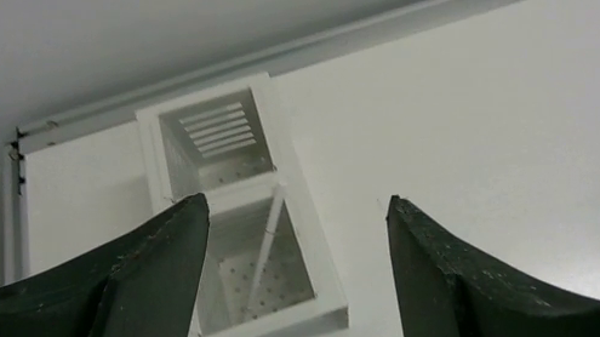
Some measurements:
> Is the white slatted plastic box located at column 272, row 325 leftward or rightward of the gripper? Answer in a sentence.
To bring the tool in line with the white slatted plastic box located at column 272, row 325, nudge it left.
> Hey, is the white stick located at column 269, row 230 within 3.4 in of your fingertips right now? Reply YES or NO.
NO
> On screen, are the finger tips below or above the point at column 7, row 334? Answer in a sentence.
In the shot, the finger tips are above the point at column 7, row 334.
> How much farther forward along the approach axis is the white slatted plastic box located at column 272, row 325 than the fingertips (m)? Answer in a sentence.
The axial distance from the jaws to the white slatted plastic box located at column 272, row 325 is 0.020 m.
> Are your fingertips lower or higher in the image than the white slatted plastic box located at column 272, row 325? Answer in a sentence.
The fingertips are higher in the image.
